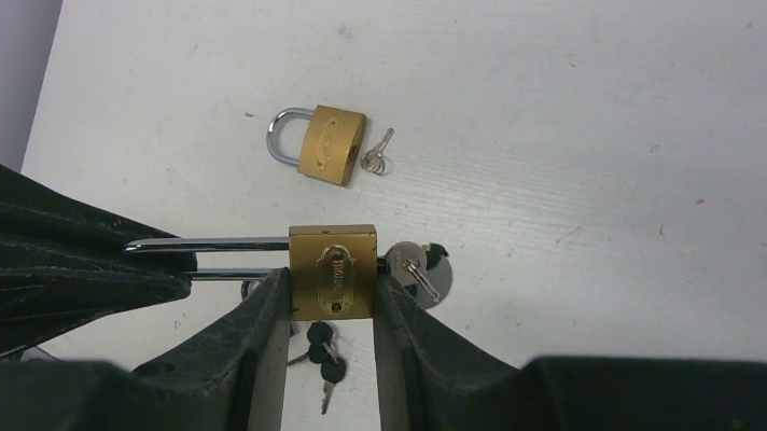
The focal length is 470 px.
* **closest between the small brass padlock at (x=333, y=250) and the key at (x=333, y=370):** The small brass padlock
